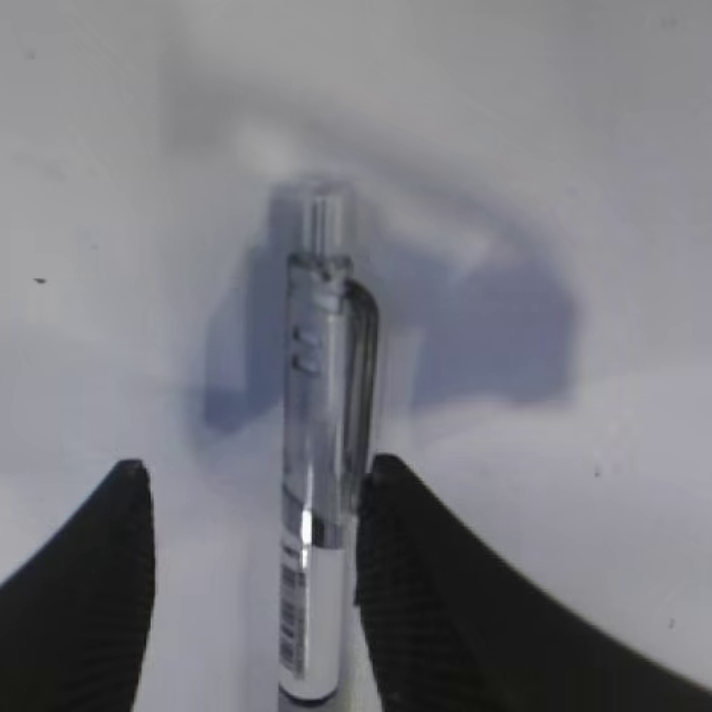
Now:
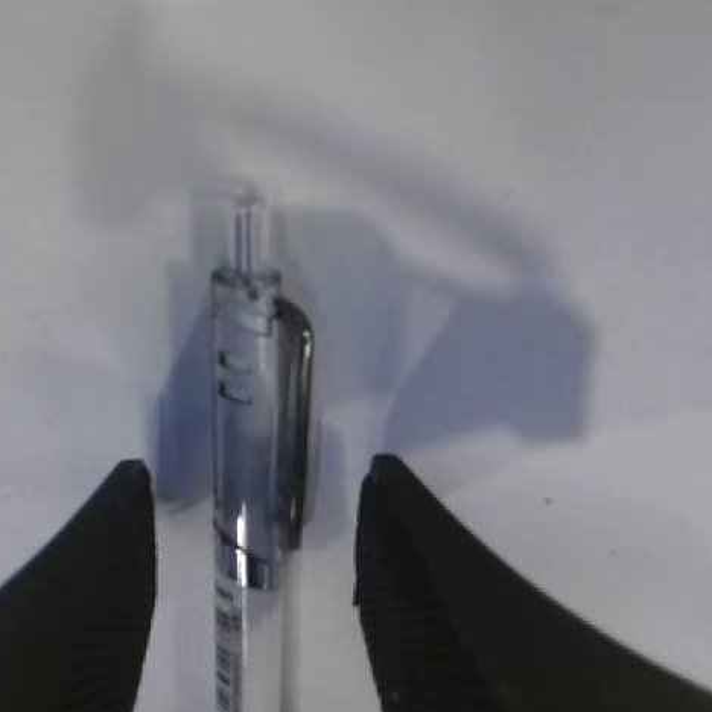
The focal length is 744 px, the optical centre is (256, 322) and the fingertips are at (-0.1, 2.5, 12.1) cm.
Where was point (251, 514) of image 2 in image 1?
[318, 477]
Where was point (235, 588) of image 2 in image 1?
[301, 546]
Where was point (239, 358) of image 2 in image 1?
[311, 333]
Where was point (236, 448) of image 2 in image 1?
[305, 415]
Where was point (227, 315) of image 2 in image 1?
[301, 294]
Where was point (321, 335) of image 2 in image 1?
[386, 313]
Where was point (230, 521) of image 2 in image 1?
[299, 482]
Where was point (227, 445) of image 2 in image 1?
[297, 413]
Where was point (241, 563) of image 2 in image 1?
[306, 523]
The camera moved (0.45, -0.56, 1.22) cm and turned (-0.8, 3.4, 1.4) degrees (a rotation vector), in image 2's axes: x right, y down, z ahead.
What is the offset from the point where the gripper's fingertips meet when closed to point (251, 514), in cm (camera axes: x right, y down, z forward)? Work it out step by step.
Same point in image 1: (318, 477)
Lens distortion: small
Without the rotation = (318, 477) rotated by (0.8, -3.4, -1.4) degrees = (277, 465)
Parallax in y = 465 − 514 = -49 px
Pixels from centre = 465 − 322 = 143 px
Depth = (focal length × move down − pixels from centre × move ahead) ÷ parallax = (744 × (-0.56) − 143 × 1.22) ÷ (-49) = (-416.64 − 174.46) ÷ (-49) = -591.1 ÷ (-49) = 12.1 cm
Right of the camera = (x − centre x) × depth ÷ focal length = (251 − 256) × 12.1 ÷ 744 = -0.1 cm
Down from the camera = (y − centre y) × depth ÷ focal length = (514 − 322) × 12.1 ÷ 744 = 3.1 cm
Offset = (right, down, depth) − fingertips = (-0.1, 3.1, 12.1) − (-0.1, 2.5, 12.1) = (0.0, 0.6, 0.0) cm
Is that point where the fingertips would close? yes
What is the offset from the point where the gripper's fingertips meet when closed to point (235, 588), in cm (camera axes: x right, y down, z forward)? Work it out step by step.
Same point in image 1: (301, 546)
Lens distortion: small
Without the rotation = (301, 546) rotated by (0.8, -3.4, -1.4) degrees = (262, 534)
Parallax in y = 534 − 588 = -54 px
Pixels from centre = 534 − 322 = 212 px
Depth = (focal length × move down − pixels from centre × move ahead) ÷ parallax = (744 × (-0.56) − 212 × 1.22) ÷ (-54) = (-416.64 − 258.64) ÷ (-54) = -675.28 ÷ (-54) = 12.5 cm
Right of the camera = (x − centre x) × depth ÷ focal length = (235 − 256) × 12.5 ÷ 744 = -0.4 cm
Down from the camera = (y − centre y) × depth ÷ focal length = (588 − 322) × 12.5 ÷ 744 = 4.5 cm
Offset = (right, down, depth) − fingertips = (-0.4, 4.5, 12.5) − (-0.1, 2.5, 12.1) = (-0.3, 2.0, 0.4) cm
Is that point where the fingertips would close? no
